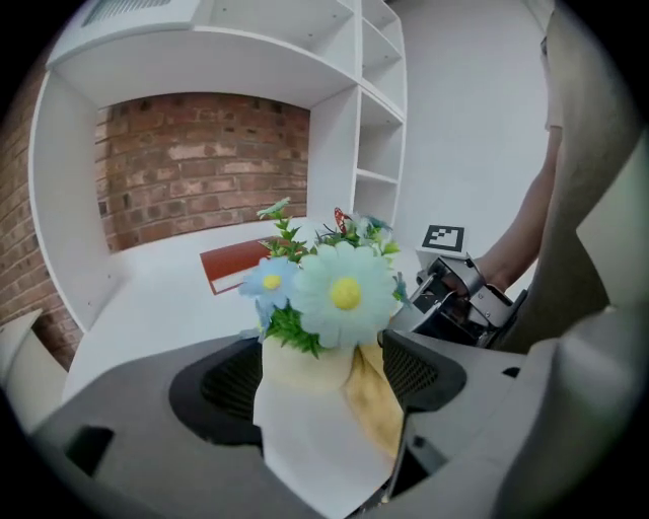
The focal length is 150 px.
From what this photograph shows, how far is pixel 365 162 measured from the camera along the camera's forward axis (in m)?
0.623

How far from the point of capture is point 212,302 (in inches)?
9.90

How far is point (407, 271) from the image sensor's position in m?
0.412

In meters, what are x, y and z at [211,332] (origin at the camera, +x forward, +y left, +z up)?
(0.193, 0.179, -0.118)

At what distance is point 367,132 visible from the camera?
0.561 m

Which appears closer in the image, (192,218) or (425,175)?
(192,218)

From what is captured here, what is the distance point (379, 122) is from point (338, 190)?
0.371 m

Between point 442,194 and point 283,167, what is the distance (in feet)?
2.622

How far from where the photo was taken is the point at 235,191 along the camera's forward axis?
47.5cm

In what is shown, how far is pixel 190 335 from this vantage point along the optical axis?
18.0cm

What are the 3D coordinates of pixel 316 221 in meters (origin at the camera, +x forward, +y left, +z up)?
(0.570, 0.032, 0.139)

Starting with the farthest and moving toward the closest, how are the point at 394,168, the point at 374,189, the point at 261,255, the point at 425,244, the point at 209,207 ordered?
the point at 374,189, the point at 394,168, the point at 209,207, the point at 261,255, the point at 425,244

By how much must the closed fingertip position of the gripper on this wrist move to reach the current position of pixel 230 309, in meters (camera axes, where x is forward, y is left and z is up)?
(0.134, 0.179, -0.040)

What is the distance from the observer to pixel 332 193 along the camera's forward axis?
471 millimetres

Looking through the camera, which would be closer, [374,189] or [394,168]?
[394,168]

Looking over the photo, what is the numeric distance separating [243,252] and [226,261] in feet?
0.178

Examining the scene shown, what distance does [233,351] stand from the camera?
0.182 ft

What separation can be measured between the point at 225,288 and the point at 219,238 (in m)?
0.227

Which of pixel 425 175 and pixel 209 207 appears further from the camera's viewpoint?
pixel 425 175

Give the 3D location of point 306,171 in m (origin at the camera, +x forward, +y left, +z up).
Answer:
(0.619, 0.082, 0.380)

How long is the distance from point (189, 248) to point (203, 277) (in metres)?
0.151

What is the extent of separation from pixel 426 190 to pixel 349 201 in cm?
61.5

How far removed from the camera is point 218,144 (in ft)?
1.227

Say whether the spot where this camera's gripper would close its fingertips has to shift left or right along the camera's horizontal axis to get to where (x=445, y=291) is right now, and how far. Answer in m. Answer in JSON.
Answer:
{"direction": "right", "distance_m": 0.130}

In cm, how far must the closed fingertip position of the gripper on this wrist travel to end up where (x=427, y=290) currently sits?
12.4

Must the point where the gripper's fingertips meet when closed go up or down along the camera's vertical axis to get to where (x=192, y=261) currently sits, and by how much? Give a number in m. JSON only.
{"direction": "up", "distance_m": 0.044}

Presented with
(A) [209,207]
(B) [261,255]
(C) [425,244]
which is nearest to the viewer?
(C) [425,244]
